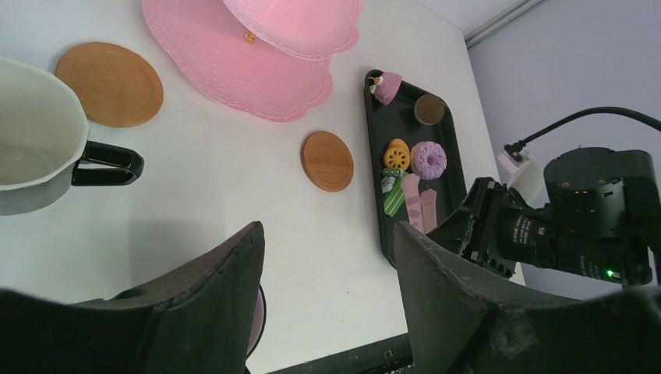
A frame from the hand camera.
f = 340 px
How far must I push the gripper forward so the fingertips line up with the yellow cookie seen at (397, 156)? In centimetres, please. Approximately 31.1 cm.
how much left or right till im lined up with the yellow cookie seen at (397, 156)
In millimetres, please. Roughly 111 mm right for the yellow cookie seen at (397, 156).
